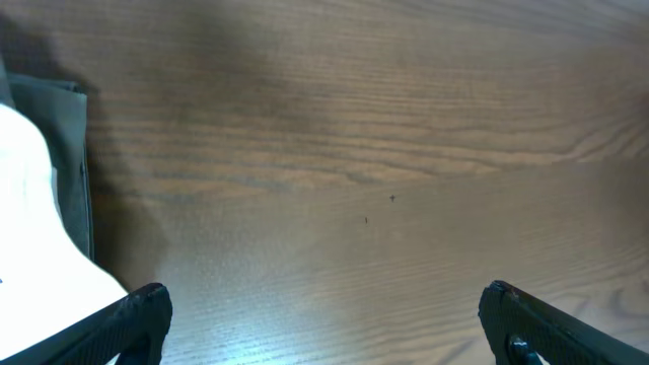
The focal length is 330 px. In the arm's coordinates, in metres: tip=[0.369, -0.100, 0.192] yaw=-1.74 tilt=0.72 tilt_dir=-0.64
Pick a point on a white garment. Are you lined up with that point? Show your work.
White garment: at (57, 288)
Where the gripper would land if it went straight down: (236, 258)
Gap right in the image: about -0.098 m
Gap up in the image: about -0.010 m
Image right, in the arm's axes = (cos(yaw), sin(yaw)) = (cos(-1.74), sin(-1.74)) = (-0.168, -0.986)
Image up, in the arm's axes = (-sin(yaw), cos(yaw)) = (0.986, -0.168)
Move = gap right * image right + gap up * image up = -0.098 * (-0.168, -0.986) + (-0.010) * (0.986, -0.168) = (0.007, 0.098) m
Goal = tip + move = (0.369, -0.100) + (0.007, 0.098) = (0.376, -0.002) m
Distance to move = sqrt(0.007^2 + 0.098^2) = 0.098 m
Lined up (within 0.02 m)? 0.098 >= 0.02, so no
